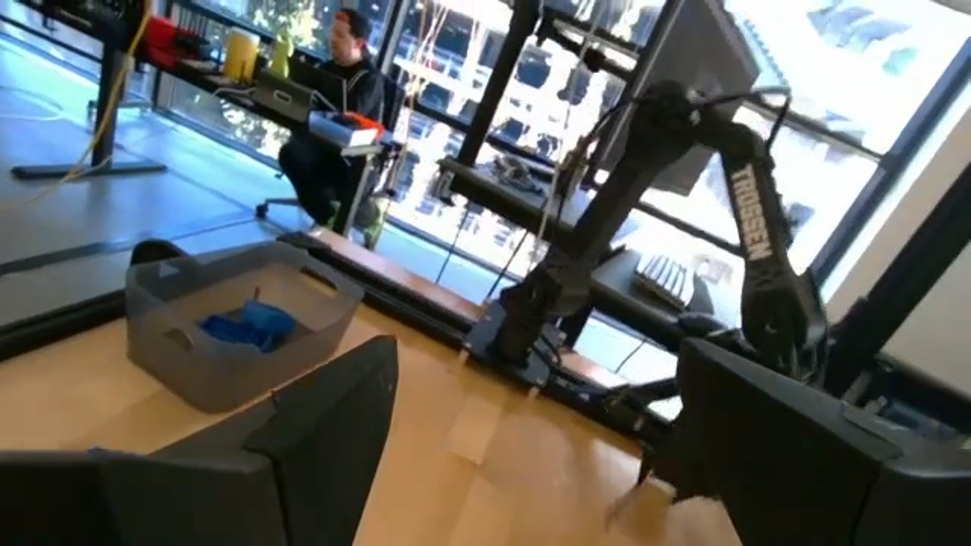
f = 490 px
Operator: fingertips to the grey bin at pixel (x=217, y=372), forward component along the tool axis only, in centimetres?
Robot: 26.7 centimetres more.
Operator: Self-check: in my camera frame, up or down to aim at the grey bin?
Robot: In the picture, down.
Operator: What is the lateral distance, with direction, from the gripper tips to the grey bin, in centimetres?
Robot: Just about 24.5 centimetres left.
